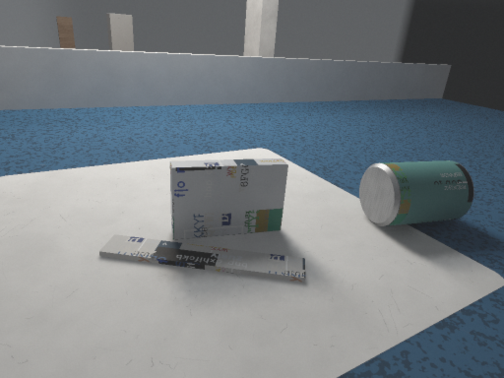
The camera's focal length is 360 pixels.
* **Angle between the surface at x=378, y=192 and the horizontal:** 90 deg
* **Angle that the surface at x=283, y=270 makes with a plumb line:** 88 deg
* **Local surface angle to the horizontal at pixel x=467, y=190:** 65 deg
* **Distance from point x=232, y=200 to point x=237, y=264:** 3 in
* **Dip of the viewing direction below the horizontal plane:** 24 deg
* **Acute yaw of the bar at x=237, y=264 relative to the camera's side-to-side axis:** 7 deg
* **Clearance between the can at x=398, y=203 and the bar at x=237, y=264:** 5 in
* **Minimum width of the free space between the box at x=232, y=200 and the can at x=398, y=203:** 5 in
